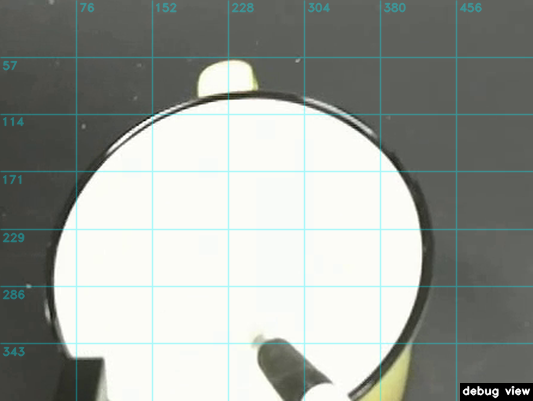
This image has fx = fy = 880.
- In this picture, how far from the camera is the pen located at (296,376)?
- It's roughly 18.6 centimeters from the lens.
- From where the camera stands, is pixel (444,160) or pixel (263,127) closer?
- It's pixel (263,127).
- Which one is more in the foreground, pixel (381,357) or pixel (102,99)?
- The closer one is pixel (381,357).
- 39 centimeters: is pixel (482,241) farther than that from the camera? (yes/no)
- No
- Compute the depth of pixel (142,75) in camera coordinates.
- Somewhere near 35.5 centimeters.
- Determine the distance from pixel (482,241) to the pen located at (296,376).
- About 13.4 centimeters.
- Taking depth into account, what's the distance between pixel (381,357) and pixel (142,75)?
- Looks like 19.5 centimeters.
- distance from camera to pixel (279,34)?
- It's about 35.7 centimeters away.
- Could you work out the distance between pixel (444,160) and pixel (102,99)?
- Close to 13.5 centimeters.
